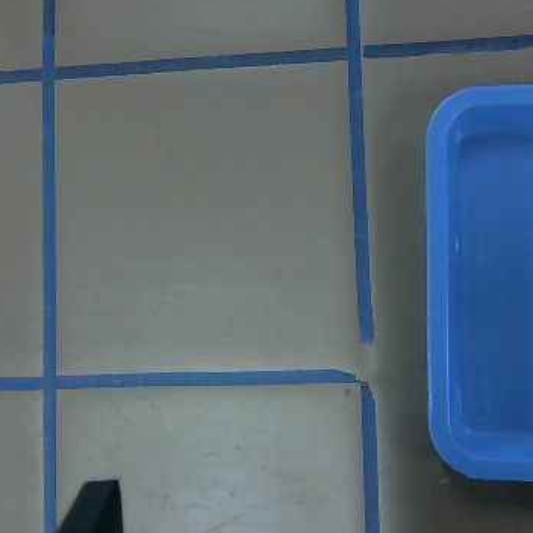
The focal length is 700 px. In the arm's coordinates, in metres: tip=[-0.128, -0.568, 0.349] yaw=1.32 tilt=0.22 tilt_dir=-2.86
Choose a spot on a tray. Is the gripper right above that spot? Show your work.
Tray: pixel (462, 323)
Spot straight below the gripper: (359, 353)
Error right in the picture ≈ 0.074 m
Error up in the picture ≈ 0.021 m
Picture right, in the arm's axes = (cos(yaw), sin(yaw)) = (cos(1.32), sin(1.32)) = (0.248, 0.969)
Picture up, in the arm's axes = (-sin(yaw), cos(yaw)) = (-0.969, 0.248)
Move = error right · picture right + error up · picture up = 0.074 · (0.248, 0.969) + 0.021 · (-0.969, 0.248) = (-0.002, 0.077) m
Target = tip + move = (-0.128, -0.568) + (-0.002, 0.077) = (-0.130, -0.491) m
Length of the move = √((-0.002)² + 0.077²) = 0.077 m
Lined up (within 0.02 m)? 0.077 ≥ 0.02, so no
